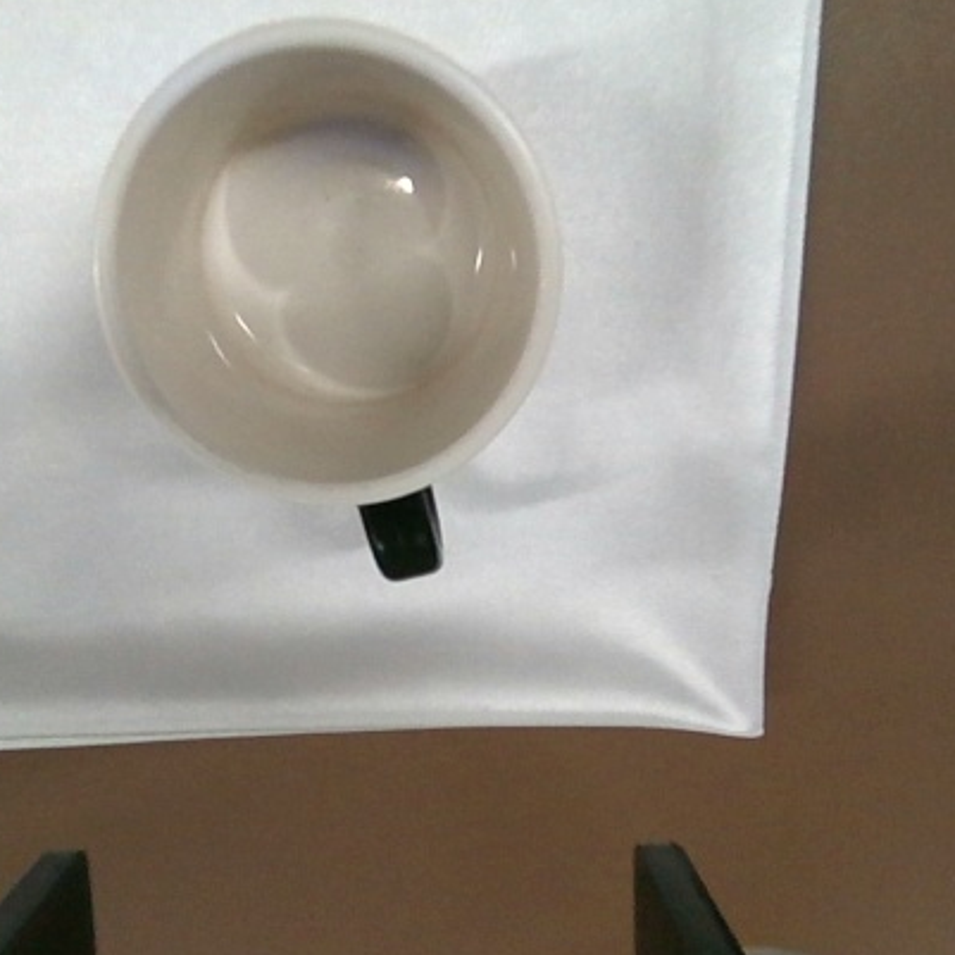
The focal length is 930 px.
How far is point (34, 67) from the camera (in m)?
0.246
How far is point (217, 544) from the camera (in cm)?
28.9
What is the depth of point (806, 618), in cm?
30.4
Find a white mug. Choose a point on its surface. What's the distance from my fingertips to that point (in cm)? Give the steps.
Where the fingertips would meet: pixel (366, 861), depth ≈ 16.4 cm
White mug: pixel (327, 258), depth ≈ 26.2 cm
Ahead = object depth - fingertip depth = 26.2 - 16.4 = 9.8 cm
Right of the fingertips ≈ -1.8 cm
Down from the fingertips ≈ -13.6 cm
Straight-line distance = √(ahead² + right² + down²) = √(9.8² + (-1.8)² + (-13.6)²) = 16.9 cm
